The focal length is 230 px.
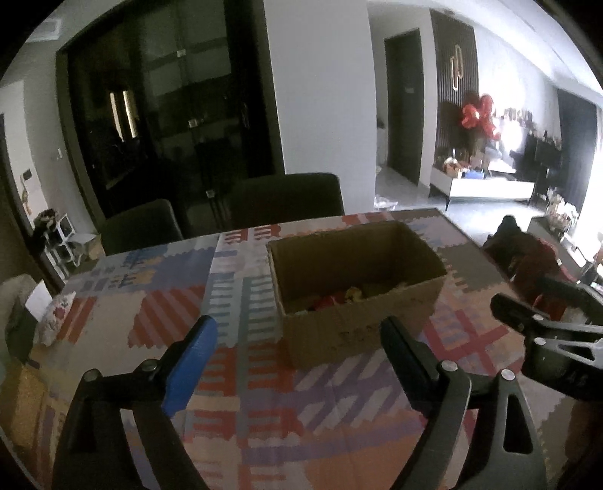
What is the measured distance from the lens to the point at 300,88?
1046mm

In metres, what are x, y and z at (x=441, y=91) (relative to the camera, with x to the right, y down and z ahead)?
(1.496, -1.728, 1.621)

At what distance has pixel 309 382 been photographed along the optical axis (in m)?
0.322

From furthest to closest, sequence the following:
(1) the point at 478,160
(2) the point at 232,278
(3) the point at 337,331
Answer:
1. (1) the point at 478,160
2. (2) the point at 232,278
3. (3) the point at 337,331

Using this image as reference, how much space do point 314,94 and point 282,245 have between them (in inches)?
45.53

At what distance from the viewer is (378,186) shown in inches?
105.87

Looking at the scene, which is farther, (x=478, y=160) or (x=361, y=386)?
(x=478, y=160)

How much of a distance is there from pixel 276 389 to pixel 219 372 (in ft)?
0.345

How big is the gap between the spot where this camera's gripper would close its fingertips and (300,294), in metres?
0.305

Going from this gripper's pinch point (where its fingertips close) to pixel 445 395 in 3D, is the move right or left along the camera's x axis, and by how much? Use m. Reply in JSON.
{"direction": "right", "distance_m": 0.048}

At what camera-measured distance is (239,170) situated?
1.406 meters

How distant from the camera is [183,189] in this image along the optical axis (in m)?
1.430

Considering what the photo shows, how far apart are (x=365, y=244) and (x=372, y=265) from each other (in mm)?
55

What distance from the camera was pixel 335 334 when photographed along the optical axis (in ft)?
0.936

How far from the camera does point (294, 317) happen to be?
0.249 metres

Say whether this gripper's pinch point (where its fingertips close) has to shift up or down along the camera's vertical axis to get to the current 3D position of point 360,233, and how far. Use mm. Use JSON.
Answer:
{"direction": "up", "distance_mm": 72}

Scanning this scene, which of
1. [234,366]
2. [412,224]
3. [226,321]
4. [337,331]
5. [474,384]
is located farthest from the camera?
[412,224]

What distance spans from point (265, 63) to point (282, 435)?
147.5 centimetres

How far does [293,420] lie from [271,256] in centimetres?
24.7

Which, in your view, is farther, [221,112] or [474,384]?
[221,112]

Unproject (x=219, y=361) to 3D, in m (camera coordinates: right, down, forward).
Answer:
(-0.138, 0.185, 0.360)

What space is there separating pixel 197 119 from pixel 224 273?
117.0cm

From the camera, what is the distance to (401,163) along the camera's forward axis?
2977 millimetres

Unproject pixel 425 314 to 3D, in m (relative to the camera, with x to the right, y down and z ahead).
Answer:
(0.195, 0.090, 0.311)

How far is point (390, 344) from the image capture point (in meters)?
0.097

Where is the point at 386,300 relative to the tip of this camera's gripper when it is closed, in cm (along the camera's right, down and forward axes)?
(10.6, 1.8, 12.9)
